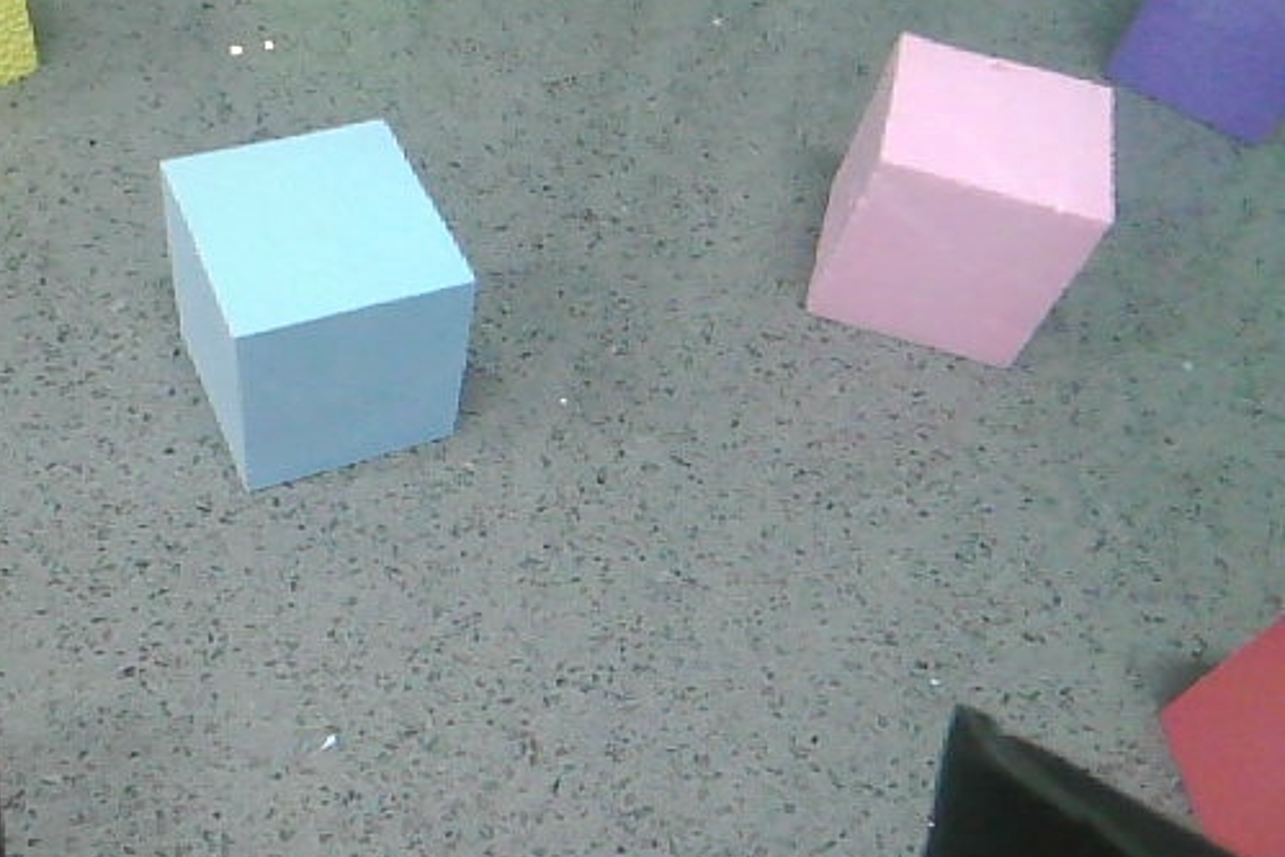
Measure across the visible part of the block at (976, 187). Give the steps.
Real size ≈ 8.2 cm
Edge pixels: (931, 347), (1012, 62)
Size in the image = √((1012 − 931)² + (347 − 62)²) = 296 px
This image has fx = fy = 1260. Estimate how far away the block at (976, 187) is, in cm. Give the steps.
Distance = focal length × real size / size in the image = 1260 × 8.2 / 296 = 34.9 cm
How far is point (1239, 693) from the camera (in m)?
0.291
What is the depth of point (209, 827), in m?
0.280
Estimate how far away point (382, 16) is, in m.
0.447
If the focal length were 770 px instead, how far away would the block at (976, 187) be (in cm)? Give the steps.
Distance = focal length × real size / size in the image = 770 × 8.2 / 296 = 21.3 cm
